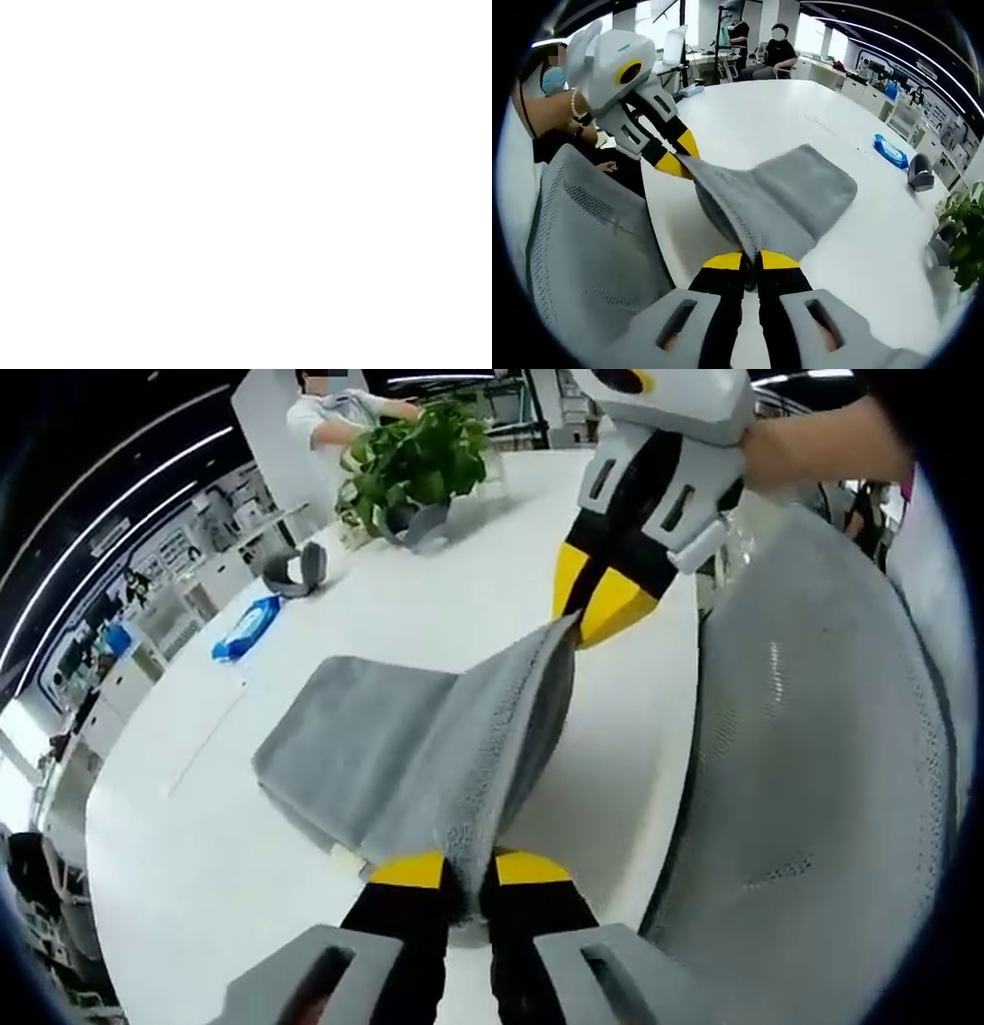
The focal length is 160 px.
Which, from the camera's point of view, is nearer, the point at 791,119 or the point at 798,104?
the point at 791,119

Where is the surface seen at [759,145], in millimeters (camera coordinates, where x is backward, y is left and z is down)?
(-399, -31, -83)

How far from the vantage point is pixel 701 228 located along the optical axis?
25.0cm

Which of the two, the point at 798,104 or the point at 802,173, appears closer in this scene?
the point at 802,173

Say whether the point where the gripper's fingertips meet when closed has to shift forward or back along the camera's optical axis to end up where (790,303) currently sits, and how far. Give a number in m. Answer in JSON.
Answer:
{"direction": "back", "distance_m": 0.079}

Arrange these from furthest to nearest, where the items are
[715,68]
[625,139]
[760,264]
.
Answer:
[715,68]
[625,139]
[760,264]

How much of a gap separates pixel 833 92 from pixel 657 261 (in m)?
1.234

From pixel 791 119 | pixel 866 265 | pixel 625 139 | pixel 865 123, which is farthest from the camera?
pixel 865 123

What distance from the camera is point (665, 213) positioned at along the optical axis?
260mm

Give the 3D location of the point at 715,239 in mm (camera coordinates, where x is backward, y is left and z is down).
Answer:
(-239, 48, 94)

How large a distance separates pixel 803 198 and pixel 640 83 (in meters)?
0.305

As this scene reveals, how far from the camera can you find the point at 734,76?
6.911 feet

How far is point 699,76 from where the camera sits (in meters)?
2.425

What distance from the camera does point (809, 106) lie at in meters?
0.628

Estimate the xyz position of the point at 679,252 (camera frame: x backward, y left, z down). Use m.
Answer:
(-0.218, 0.104, 0.114)

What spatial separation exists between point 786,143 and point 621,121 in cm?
37.2

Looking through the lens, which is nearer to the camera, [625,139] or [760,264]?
[760,264]

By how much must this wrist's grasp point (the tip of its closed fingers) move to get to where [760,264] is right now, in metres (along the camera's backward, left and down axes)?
(0.032, 0.003, 0.000)

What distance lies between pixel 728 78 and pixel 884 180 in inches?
93.55

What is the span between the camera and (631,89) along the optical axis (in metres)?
0.116

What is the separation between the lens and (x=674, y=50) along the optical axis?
61.4 cm

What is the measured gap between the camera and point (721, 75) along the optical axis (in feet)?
6.651

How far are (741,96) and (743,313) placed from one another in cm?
70.2

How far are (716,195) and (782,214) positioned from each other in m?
0.161

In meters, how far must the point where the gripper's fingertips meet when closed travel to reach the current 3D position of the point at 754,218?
0.122

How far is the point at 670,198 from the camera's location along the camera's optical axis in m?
0.282

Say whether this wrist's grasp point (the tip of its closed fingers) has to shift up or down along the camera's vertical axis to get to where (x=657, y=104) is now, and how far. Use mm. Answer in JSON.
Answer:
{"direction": "up", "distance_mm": 139}
